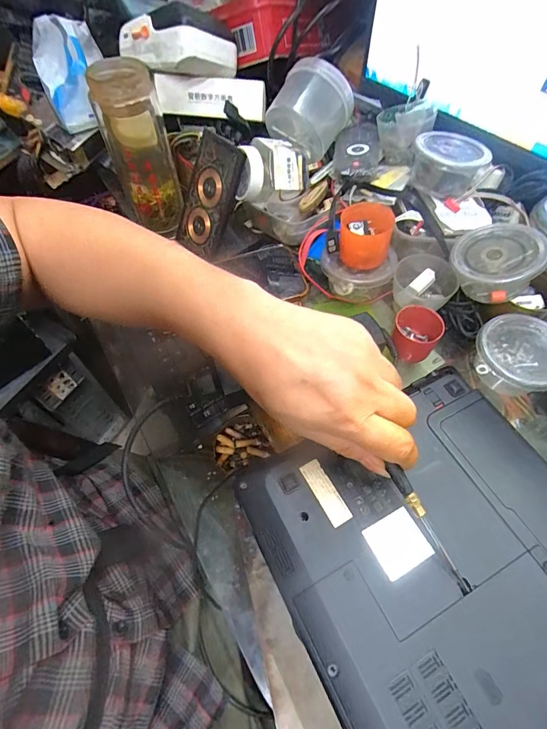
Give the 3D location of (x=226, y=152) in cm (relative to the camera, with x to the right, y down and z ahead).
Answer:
(-4.8, -21.6, 38.4)

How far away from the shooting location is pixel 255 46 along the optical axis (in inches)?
18.18

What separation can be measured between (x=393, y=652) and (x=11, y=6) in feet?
3.042

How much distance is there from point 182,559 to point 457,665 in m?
0.332

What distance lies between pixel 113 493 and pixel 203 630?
209mm

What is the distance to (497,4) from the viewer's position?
19.92 inches

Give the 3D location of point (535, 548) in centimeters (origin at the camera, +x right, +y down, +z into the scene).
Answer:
(18.2, 12.8, 26.2)

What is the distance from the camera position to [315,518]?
277 millimetres

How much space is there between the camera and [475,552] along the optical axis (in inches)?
10.35

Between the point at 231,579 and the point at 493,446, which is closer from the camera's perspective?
the point at 493,446

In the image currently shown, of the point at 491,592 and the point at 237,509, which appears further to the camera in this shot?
the point at 237,509

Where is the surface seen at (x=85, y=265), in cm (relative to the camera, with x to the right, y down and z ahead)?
(-15.2, -8.0, 30.6)

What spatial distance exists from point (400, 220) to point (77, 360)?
801 millimetres

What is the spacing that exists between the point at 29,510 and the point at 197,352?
256 millimetres

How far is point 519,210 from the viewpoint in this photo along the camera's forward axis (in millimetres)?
410

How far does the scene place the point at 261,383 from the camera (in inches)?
9.66

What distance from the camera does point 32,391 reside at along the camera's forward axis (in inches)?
33.29

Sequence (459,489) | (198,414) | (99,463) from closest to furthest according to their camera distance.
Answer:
(459,489), (198,414), (99,463)

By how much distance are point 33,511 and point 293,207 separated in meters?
0.397

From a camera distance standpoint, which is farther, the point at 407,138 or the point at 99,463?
the point at 99,463

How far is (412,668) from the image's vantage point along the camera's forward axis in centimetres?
23.0

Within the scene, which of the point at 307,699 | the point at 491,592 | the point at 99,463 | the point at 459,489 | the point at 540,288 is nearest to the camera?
the point at 491,592

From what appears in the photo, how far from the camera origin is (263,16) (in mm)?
435
